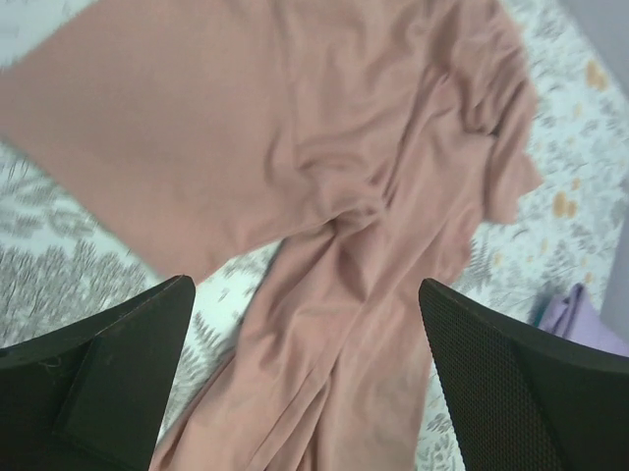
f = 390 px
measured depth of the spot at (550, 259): 557 mm.
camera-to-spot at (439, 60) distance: 372 mm.
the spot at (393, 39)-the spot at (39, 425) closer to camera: The spot at (39, 425).
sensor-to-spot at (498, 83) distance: 393 mm.
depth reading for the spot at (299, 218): 300 mm.
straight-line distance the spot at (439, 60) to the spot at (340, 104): 126 mm.
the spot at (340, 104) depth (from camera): 325 mm.
